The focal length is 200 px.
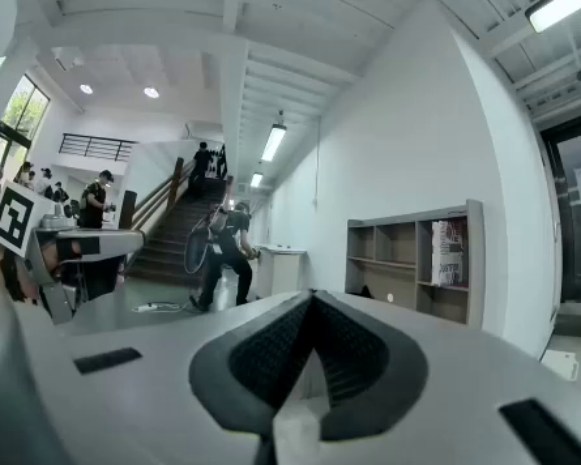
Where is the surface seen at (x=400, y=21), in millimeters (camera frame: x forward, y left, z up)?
(878, -854, 1677)

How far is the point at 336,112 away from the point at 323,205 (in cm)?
114.1

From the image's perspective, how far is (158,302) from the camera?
211.9 cm

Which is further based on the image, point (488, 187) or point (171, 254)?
point (171, 254)

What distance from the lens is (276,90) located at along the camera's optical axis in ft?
6.931

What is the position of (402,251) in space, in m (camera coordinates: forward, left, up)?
(1.037, -0.641, -0.127)

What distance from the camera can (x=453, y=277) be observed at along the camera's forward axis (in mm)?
658

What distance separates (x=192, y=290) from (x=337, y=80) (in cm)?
340.6

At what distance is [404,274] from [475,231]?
525 mm

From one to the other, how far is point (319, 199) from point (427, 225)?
1645 millimetres

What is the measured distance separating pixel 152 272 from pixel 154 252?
1.974ft

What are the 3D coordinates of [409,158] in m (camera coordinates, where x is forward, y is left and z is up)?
(0.996, -0.714, 0.428)

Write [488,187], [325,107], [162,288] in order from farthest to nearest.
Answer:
[162,288], [325,107], [488,187]

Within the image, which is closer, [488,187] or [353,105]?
[488,187]

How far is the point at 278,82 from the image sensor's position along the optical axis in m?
1.972

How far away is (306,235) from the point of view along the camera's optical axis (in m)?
2.730

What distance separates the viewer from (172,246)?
369.3 cm

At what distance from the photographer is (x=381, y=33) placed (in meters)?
1.052

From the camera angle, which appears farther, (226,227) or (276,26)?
(226,227)

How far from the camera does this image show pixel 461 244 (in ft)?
2.212

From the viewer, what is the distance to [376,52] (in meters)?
1.220

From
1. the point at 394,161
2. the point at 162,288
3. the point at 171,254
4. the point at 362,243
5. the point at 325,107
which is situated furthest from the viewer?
the point at 171,254

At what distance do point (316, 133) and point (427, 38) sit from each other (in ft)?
6.586
